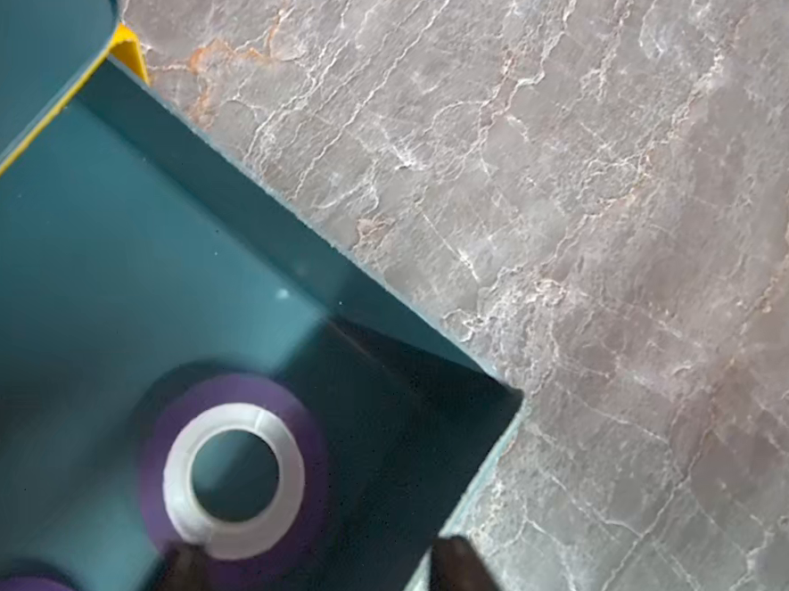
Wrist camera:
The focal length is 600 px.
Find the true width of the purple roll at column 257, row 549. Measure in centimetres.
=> 5.6 cm
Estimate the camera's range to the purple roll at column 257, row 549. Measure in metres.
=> 0.176 m
